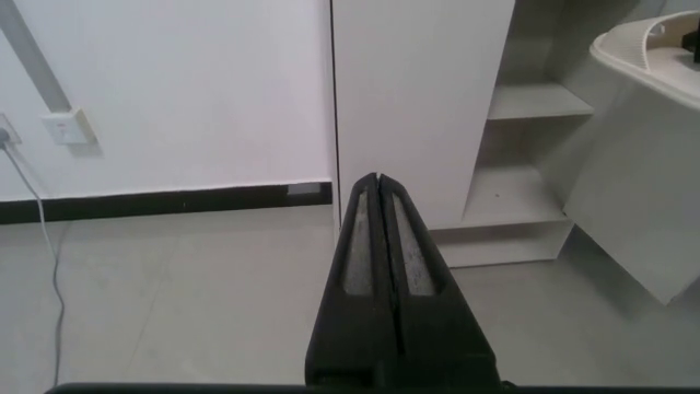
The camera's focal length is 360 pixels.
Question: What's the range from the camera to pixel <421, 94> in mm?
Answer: 495

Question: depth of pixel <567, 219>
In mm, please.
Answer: 670

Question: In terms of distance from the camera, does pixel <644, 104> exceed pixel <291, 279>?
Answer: No

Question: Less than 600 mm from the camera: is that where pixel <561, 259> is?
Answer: No

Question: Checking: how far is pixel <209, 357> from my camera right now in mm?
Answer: 622

